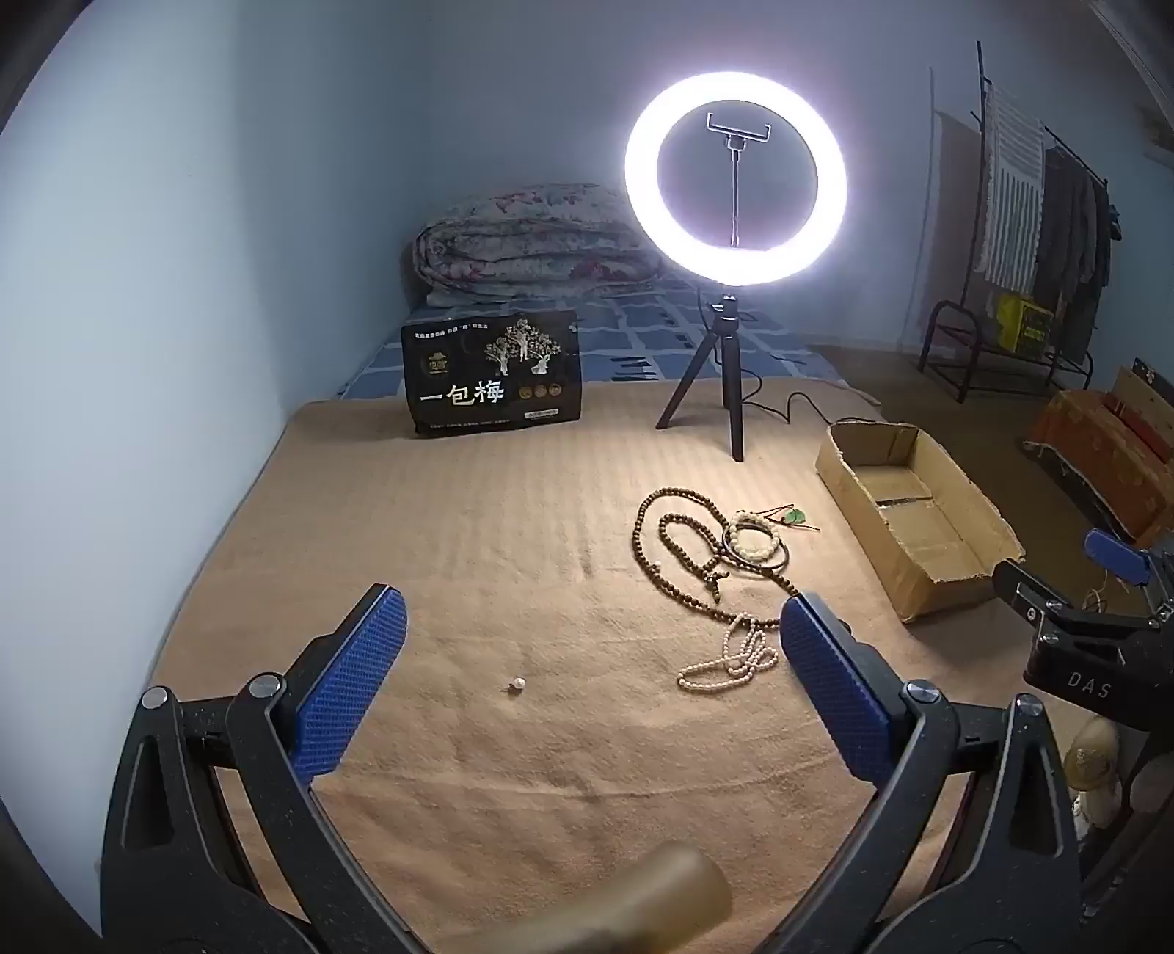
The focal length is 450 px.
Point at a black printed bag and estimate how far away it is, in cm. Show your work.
Pixel: (491, 374)
Edge pixels: (403, 377), (580, 363)
Size in pixels = √((580 - 403)² + (377 - 363)²) = 178 px
True size ≈ 23.6 cm
Distance = focal length × true size / size in pixels = 450 × 23.6 / 178 = 59.7 cm
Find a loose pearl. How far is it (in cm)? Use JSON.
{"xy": [519, 686], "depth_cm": 30.9}
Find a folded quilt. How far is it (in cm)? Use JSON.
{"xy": [529, 243], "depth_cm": 112.1}
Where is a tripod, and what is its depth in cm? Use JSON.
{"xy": [734, 183], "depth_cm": 41.2}
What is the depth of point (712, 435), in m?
0.599
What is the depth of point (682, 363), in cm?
83.5
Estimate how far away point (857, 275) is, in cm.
167.5
